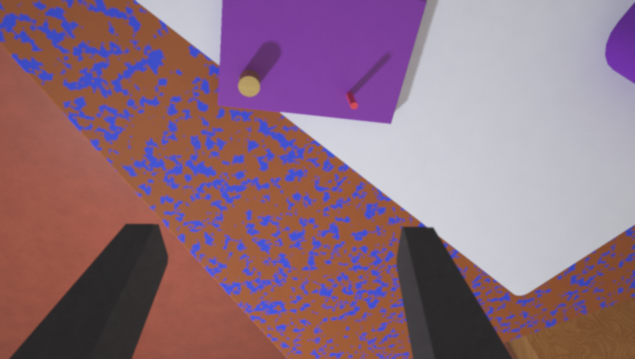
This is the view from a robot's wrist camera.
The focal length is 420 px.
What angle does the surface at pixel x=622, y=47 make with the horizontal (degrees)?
~90 degrees

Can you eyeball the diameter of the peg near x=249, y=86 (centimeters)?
~1.3 centimeters

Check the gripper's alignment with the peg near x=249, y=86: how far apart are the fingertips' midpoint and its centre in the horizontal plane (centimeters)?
~2.2 centimeters

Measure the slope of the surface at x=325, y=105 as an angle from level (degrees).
~0 degrees

